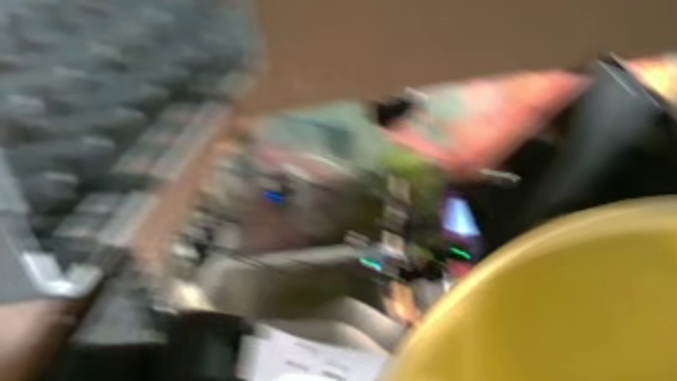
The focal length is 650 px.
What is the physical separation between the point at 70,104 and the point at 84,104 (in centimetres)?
1.5

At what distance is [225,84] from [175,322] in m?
0.32

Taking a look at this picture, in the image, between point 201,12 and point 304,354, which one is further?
point 201,12

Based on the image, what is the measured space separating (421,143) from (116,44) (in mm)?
1539

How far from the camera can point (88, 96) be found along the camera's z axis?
499 millimetres

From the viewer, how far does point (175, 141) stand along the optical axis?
1.929ft

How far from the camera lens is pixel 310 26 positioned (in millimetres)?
902

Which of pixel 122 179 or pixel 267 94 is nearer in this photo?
pixel 122 179

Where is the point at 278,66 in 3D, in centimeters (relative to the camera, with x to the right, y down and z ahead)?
(-8.4, -17.9, 93.9)

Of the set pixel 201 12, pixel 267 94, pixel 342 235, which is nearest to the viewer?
pixel 201 12

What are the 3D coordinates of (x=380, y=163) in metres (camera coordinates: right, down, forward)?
(0.152, -0.095, 2.297)

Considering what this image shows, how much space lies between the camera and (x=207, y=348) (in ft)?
1.51

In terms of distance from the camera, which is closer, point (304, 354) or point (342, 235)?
point (304, 354)

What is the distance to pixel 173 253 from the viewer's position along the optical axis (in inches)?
29.04

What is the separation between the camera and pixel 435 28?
0.88 metres

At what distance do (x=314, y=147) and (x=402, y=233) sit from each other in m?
0.46

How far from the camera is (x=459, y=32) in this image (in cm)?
87.8

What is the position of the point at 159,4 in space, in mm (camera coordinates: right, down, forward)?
(-170, -177, 629)

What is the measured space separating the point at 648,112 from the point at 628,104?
0.81 inches

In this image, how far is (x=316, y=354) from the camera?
488mm

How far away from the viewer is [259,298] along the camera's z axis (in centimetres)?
251.0

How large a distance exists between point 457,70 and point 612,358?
0.83 m

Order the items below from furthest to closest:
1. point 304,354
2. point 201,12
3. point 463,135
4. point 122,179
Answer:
point 463,135 > point 201,12 > point 122,179 > point 304,354
